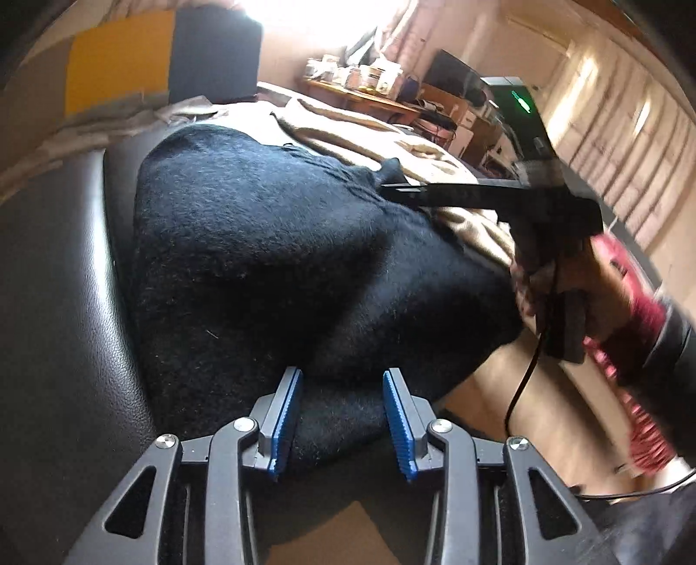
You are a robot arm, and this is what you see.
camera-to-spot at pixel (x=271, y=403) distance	9.2 centimetres
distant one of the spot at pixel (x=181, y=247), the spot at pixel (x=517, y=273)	The spot at pixel (x=517, y=273)
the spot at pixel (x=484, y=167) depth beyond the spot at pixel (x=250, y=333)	207.3 centimetres
